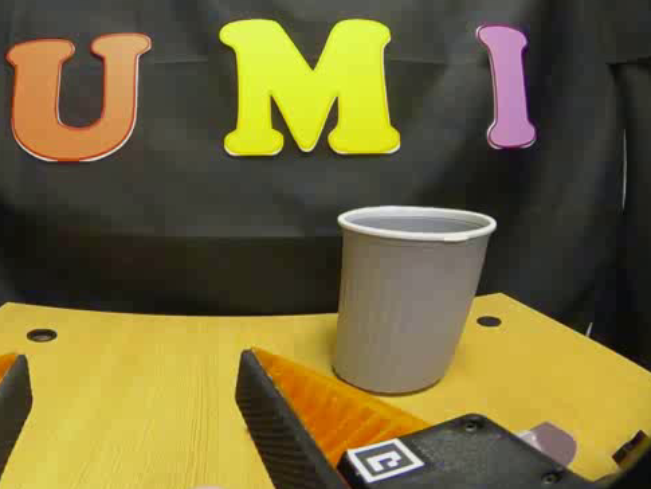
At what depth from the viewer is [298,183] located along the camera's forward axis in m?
0.697

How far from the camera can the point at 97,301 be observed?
650 mm

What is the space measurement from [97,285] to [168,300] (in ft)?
0.415

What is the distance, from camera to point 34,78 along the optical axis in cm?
54.8

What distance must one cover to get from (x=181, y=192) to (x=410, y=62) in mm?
499

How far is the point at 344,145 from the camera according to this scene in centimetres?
71.1

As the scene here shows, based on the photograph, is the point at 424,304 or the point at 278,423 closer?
the point at 278,423

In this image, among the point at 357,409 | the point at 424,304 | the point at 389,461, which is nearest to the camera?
the point at 389,461

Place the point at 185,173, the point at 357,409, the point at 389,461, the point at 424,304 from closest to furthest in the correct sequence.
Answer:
the point at 389,461 < the point at 357,409 < the point at 424,304 < the point at 185,173

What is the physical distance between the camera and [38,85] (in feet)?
1.812

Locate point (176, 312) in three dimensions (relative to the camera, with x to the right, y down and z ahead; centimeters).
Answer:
(-24.6, 13.7, 69.1)

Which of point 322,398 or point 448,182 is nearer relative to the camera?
point 322,398

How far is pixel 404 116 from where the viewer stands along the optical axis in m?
0.734

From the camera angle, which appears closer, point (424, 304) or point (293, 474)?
point (293, 474)

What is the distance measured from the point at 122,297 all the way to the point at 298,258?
30.8cm

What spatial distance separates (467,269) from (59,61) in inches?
28.46

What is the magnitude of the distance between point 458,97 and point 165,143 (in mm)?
558

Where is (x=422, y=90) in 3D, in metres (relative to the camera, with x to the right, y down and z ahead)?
(0.200, -0.301, 0.738)

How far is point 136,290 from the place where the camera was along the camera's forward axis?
0.661 m

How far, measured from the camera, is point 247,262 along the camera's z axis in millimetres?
697

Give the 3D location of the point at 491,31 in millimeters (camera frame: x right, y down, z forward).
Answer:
(396, -443, 739)

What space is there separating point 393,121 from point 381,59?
0.127m

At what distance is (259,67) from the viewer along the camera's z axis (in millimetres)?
650
